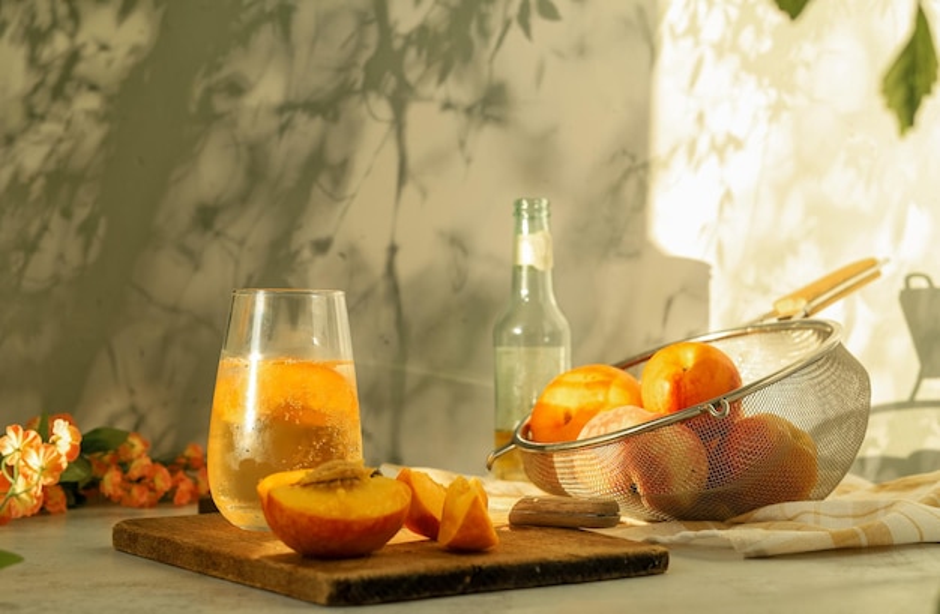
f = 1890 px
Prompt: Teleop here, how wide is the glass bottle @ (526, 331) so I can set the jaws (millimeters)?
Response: About 56 millimeters.

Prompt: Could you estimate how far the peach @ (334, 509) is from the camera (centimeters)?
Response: About 94.0 centimeters.

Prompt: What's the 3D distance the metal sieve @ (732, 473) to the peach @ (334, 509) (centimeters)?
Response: About 31.2 centimeters.

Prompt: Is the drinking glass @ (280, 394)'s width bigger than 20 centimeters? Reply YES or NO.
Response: NO.

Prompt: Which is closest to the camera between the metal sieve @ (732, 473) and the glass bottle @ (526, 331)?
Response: The metal sieve.

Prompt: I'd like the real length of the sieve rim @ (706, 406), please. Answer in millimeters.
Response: About 220 millimeters.

